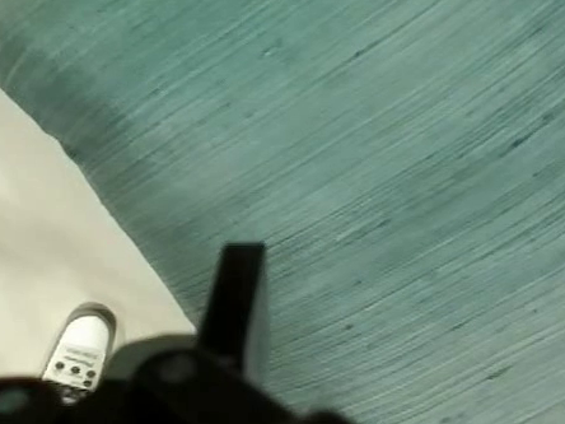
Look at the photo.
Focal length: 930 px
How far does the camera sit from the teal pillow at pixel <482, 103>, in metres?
around 0.351 metres

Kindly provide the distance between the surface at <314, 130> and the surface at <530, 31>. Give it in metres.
around 0.091 metres

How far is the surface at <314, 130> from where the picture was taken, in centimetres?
around 36.8 centimetres

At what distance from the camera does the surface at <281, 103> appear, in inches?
around 14.6 inches

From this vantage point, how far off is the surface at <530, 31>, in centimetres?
around 34.5 centimetres

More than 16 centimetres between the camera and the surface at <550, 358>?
yes

